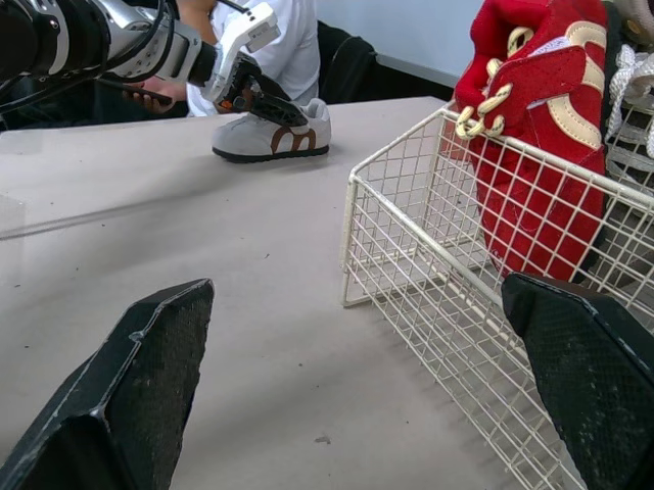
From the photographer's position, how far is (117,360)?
2.45 inches

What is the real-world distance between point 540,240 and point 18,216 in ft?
1.37

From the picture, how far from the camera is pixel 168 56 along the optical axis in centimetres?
37.4

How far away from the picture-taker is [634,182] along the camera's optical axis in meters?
0.22

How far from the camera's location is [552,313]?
0.08 metres

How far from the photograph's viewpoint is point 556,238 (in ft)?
0.67

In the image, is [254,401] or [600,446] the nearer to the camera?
[600,446]

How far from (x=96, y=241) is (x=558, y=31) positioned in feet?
1.15

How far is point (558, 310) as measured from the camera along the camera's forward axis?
7.9cm

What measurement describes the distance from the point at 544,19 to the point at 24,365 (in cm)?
33.8

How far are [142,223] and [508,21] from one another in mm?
318

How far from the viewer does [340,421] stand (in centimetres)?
21.9

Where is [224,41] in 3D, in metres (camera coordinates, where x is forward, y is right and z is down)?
(0.411, -0.107, -0.214)

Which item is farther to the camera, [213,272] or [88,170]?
[88,170]

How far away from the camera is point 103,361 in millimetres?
62

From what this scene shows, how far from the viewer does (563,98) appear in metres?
0.19

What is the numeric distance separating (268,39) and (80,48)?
7.44 inches

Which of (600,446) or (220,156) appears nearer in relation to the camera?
(600,446)

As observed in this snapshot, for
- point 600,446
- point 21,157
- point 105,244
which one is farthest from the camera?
point 21,157

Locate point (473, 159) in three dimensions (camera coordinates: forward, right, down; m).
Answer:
(0.234, 0.086, -0.052)

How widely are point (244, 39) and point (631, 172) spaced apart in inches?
14.17

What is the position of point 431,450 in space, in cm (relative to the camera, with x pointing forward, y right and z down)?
(20.9, 5.5, 10.7)

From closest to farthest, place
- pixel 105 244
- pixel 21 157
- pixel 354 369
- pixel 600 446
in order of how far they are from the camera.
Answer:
pixel 600 446, pixel 354 369, pixel 105 244, pixel 21 157
